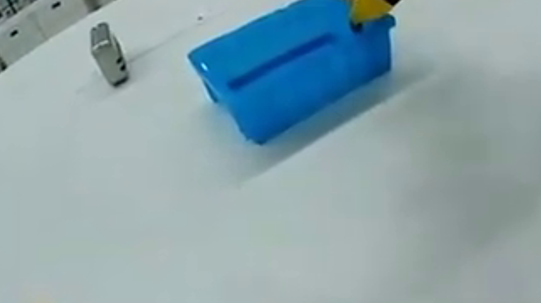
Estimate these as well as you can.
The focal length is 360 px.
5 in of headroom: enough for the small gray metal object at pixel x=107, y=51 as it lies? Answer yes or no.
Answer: yes
